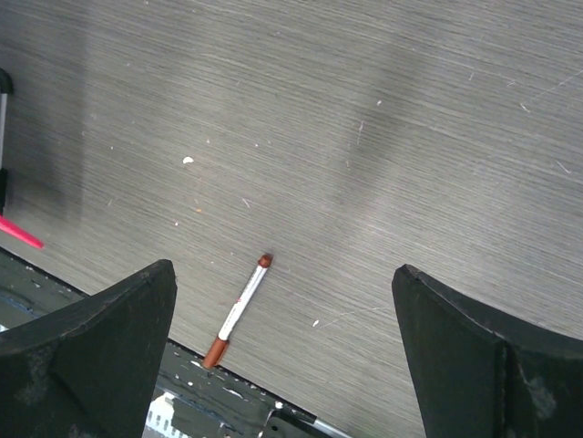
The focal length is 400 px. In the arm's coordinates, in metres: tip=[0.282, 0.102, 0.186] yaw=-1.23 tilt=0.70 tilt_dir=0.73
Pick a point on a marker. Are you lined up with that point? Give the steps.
Marker: pixel (219, 346)
Spot straight below the gripper: (353, 196)
Offset right in the picture ~ -0.126 m
Offset up in the picture ~ -0.156 m
Picture right, in the arm's axes = (cos(yaw), sin(yaw)) = (cos(-1.23), sin(-1.23)) = (0.334, -0.942)
Picture up, in the arm's axes = (-sin(yaw), cos(yaw)) = (0.942, 0.334)
Move = offset right * picture right + offset up * picture up = -0.126 * (0.334, -0.942) + (-0.156) * (0.942, 0.334) = (-0.189, 0.067) m
New position = tip + move = (0.282, 0.102) + (-0.189, 0.067) = (0.093, 0.169) m
Distance to move = sqrt((-0.189)**2 + 0.067**2) = 0.201 m
Lined up (within 0.02 m)? 0.201 >= 0.02, so no
